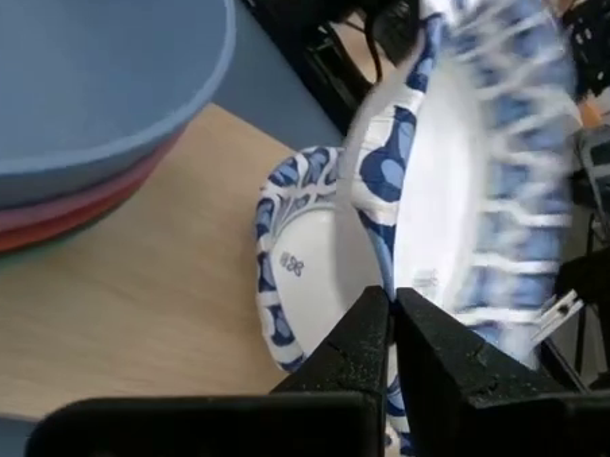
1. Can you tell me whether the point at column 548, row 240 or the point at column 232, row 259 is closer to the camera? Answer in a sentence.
Between the point at column 548, row 240 and the point at column 232, row 259, the one more in the foreground is the point at column 548, row 240.
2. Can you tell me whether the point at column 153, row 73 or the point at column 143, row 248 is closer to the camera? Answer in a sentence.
Between the point at column 153, row 73 and the point at column 143, row 248, the one more in the foreground is the point at column 153, row 73.
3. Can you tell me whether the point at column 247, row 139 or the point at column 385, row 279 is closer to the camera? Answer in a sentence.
Between the point at column 247, row 139 and the point at column 385, row 279, the one more in the foreground is the point at column 385, row 279.
